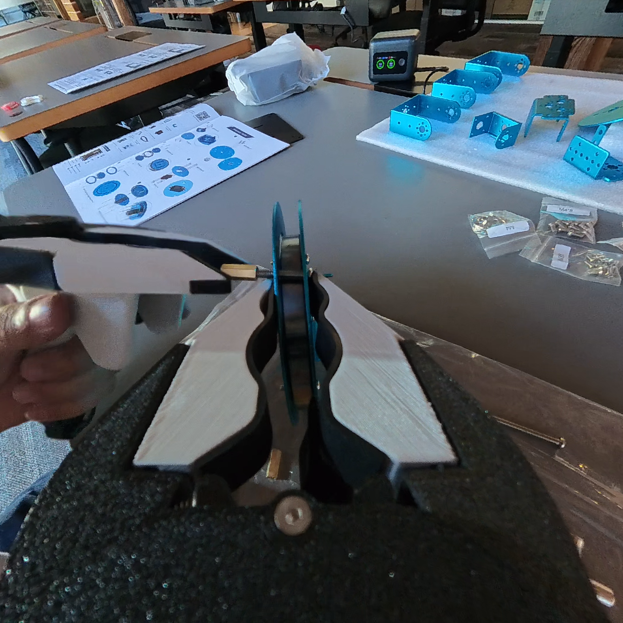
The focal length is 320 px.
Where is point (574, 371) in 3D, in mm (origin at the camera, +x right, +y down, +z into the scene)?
(159, 36, 202)

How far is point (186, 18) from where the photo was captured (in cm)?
257.4

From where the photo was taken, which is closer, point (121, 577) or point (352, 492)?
point (121, 577)

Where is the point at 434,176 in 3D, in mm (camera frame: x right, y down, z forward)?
(134, -149, 357)

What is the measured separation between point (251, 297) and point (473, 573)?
9.2 centimetres

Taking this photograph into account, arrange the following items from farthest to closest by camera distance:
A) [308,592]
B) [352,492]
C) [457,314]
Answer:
[457,314]
[352,492]
[308,592]

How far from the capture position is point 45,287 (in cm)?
12.0

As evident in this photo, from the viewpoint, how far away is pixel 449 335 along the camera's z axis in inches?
9.03

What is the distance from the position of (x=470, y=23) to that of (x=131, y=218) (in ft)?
7.983

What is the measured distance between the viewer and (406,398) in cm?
7.8

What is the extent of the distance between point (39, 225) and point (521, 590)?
217 millimetres

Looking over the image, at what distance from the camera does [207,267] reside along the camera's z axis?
0.128m

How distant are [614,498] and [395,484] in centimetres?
17.1

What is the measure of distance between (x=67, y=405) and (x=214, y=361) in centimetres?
14.6

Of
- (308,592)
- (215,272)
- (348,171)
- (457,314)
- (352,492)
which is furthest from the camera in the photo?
(348,171)

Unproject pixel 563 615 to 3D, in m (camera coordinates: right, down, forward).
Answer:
(0.035, 0.042, 0.046)

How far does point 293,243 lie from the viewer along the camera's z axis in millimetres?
133

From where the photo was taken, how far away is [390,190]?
0.352m

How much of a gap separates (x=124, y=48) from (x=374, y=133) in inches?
53.08

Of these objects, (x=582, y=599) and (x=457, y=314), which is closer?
(x=582, y=599)

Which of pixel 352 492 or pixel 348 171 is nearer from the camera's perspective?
pixel 352 492

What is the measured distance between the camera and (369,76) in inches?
22.33

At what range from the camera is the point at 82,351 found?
16.5 centimetres
